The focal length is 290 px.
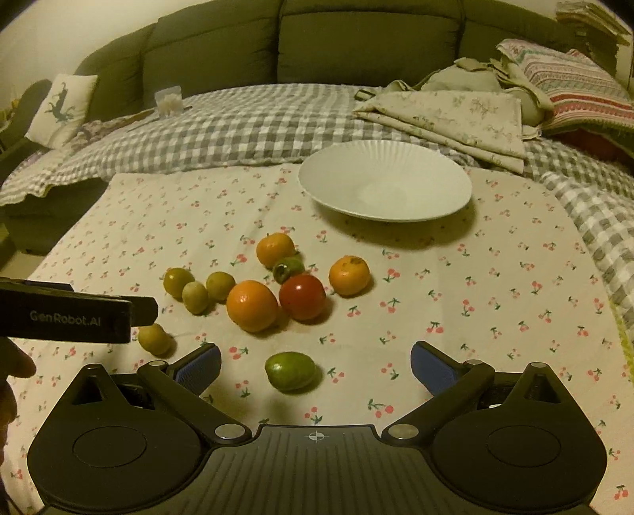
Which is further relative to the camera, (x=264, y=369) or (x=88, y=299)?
(x=264, y=369)

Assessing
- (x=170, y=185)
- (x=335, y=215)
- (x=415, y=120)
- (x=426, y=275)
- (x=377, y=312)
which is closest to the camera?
(x=377, y=312)

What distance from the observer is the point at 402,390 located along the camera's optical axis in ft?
0.621

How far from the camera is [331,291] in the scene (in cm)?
26.2

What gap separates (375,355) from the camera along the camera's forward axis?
8.34 inches

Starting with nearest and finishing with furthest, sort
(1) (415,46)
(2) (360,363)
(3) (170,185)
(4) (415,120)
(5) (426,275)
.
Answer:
(2) (360,363) → (5) (426,275) → (4) (415,120) → (3) (170,185) → (1) (415,46)

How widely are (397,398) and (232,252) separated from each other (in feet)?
0.718

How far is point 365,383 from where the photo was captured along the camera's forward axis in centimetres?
19.6

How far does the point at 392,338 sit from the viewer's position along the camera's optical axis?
0.220 m

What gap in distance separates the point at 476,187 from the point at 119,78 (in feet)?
4.400

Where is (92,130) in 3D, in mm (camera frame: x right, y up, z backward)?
(-795, 508, -723)

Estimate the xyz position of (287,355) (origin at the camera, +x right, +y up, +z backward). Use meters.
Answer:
(-0.021, -0.055, -0.193)

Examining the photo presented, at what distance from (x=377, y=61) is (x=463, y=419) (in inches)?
36.37

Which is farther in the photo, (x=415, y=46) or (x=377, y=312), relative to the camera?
(x=415, y=46)

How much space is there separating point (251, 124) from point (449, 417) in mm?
515

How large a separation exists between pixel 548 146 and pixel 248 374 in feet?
1.999

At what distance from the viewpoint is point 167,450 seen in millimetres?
46

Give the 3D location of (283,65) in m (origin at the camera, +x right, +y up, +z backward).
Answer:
(-0.113, 0.679, -0.787)

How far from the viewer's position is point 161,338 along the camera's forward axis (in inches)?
8.44

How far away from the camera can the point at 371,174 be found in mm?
390

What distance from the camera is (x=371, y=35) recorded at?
66.0 centimetres

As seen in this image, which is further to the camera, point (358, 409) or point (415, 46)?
point (415, 46)

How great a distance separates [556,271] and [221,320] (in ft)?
1.112
